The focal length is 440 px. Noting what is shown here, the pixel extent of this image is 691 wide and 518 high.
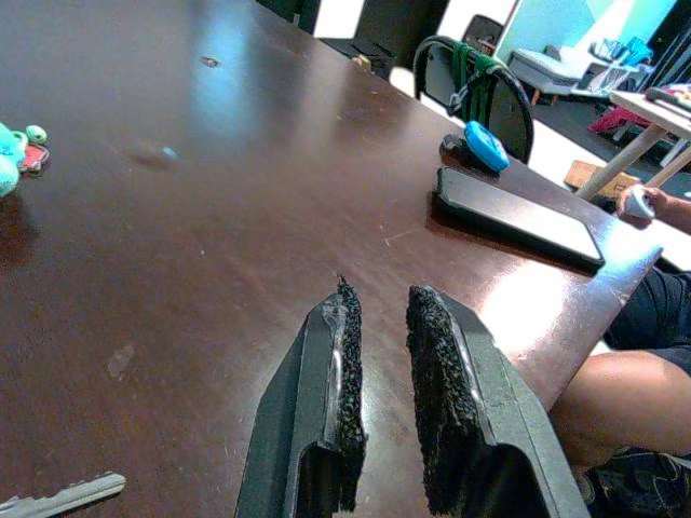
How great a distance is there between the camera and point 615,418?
0.581 m

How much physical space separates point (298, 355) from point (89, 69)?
1.404 ft

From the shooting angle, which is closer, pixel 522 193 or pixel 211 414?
pixel 211 414

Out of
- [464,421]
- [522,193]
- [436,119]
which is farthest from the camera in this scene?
[436,119]

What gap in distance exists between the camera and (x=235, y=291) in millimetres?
237

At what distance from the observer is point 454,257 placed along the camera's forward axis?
32.8 centimetres

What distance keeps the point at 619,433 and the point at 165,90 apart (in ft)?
2.263

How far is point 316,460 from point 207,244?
21.3 centimetres

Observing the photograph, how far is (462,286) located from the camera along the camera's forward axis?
302 millimetres

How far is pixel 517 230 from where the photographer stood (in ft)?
1.198

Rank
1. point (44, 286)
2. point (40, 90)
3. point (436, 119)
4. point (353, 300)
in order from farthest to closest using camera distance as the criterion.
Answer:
point (436, 119) > point (40, 90) > point (44, 286) > point (353, 300)

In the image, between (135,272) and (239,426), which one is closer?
(239,426)

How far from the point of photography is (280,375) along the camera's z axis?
0.083 m

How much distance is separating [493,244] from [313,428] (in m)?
0.323

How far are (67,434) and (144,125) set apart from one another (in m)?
0.260

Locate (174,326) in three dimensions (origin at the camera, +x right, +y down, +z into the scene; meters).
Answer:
(-0.081, 0.034, 0.208)

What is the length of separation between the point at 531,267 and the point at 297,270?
0.646 ft

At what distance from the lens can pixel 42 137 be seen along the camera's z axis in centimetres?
28.8

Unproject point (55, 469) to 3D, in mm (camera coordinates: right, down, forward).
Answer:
(-98, 73, 149)

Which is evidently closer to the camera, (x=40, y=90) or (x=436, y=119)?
(x=40, y=90)

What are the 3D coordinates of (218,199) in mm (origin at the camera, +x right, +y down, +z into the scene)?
(-86, -38, 300)

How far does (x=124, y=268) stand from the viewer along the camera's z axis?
9.00 inches

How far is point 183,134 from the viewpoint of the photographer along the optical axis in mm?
357
